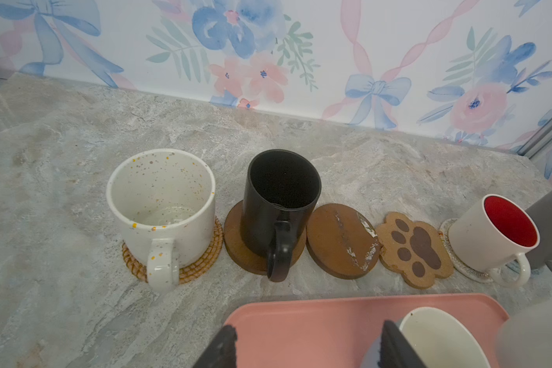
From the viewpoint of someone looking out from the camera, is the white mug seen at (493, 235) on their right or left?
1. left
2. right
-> 2
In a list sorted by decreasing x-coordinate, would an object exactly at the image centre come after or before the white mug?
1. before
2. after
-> 2
